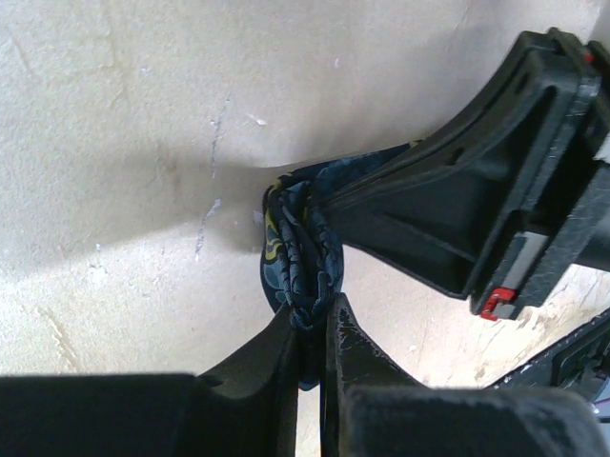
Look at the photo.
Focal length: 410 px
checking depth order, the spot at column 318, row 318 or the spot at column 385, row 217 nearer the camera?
The spot at column 318, row 318 is closest.
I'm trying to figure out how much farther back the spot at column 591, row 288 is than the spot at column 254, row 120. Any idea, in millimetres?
Close to 216 millimetres.
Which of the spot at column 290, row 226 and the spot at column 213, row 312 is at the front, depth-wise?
It looks like the spot at column 290, row 226 is nearer.
